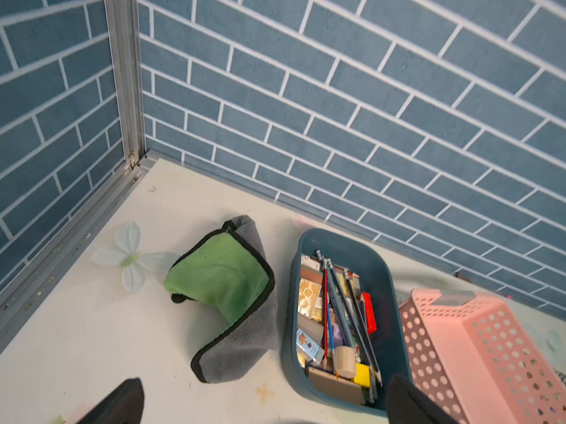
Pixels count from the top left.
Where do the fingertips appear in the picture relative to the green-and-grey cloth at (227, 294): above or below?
below
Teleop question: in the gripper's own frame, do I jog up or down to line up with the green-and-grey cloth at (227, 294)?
down
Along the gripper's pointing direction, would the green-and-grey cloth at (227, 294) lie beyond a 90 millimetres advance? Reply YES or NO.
YES
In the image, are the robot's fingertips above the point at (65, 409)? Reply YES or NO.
YES
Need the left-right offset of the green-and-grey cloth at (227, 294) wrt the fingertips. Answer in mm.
49 to the left
